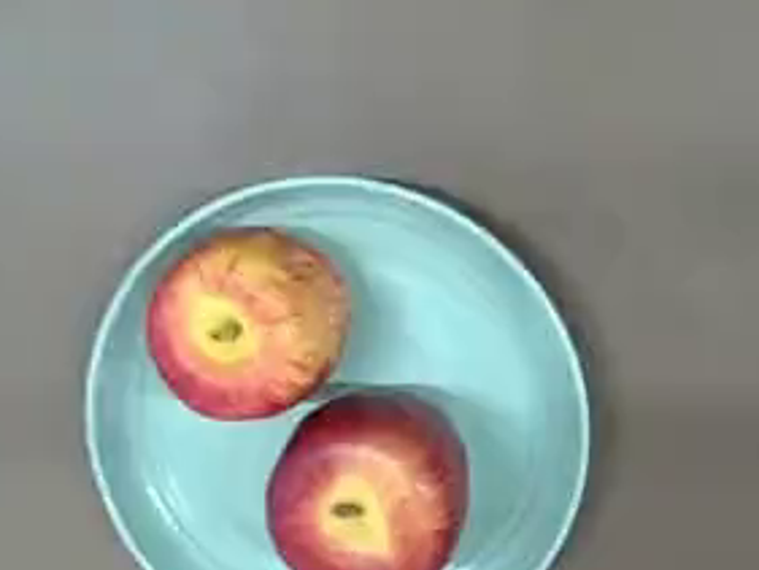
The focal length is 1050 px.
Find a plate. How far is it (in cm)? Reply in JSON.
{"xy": [455, 325], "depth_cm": 41.2}
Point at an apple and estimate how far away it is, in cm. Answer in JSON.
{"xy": [371, 479], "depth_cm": 36.8}
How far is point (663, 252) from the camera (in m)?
0.405
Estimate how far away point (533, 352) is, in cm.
40.6
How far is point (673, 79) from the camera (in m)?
0.390
